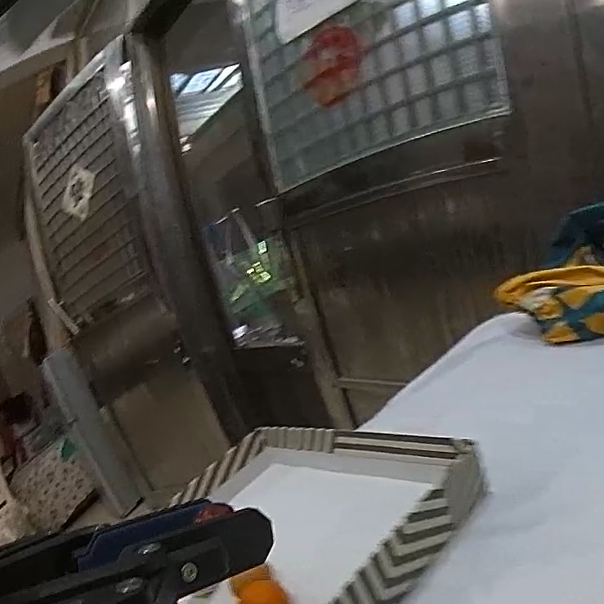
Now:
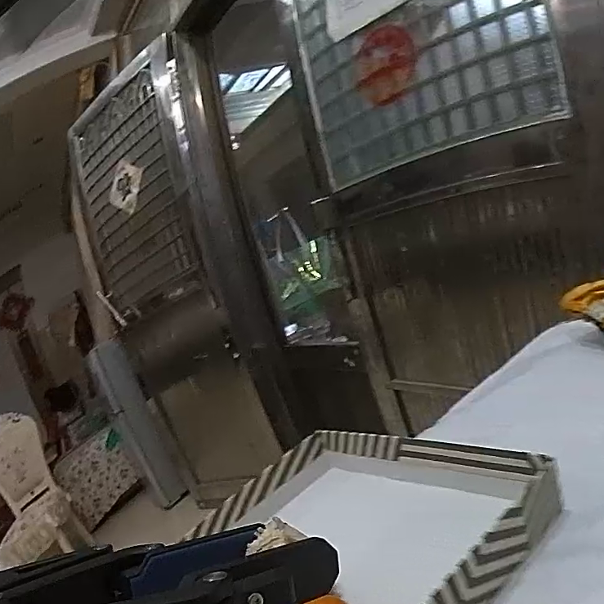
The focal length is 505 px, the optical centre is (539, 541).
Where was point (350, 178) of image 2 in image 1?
[296, 179]
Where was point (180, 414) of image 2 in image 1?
[133, 422]
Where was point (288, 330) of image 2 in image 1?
[238, 333]
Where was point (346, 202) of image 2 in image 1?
[291, 203]
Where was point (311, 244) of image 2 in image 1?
[261, 246]
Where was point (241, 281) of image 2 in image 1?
[191, 285]
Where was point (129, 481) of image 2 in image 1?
[85, 491]
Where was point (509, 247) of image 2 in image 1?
[450, 243]
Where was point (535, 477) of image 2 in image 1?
[456, 461]
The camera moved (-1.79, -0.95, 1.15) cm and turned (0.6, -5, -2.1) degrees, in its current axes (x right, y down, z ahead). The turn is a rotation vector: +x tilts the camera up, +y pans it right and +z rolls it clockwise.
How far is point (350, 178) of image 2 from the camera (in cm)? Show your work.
Same point in image 1: (296, 179)
Lens distortion: too large to triangulate
Depth ~ 82.4 cm
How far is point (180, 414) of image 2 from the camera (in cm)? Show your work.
Same point in image 1: (133, 422)
Lens distortion: too large to triangulate
Depth ~ 184.0 cm
